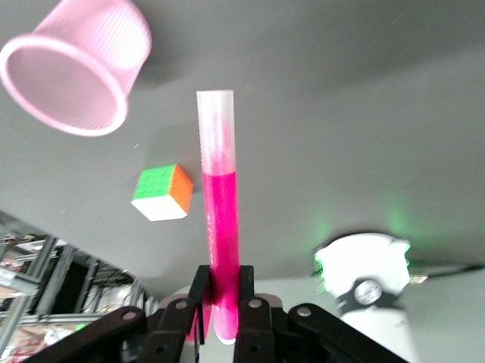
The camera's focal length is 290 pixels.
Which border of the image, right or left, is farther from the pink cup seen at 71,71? right
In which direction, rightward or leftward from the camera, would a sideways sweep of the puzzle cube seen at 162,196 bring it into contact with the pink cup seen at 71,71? leftward
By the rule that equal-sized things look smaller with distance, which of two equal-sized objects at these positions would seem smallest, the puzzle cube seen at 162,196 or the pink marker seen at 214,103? the puzzle cube
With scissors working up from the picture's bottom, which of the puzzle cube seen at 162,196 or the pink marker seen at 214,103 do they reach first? the puzzle cube
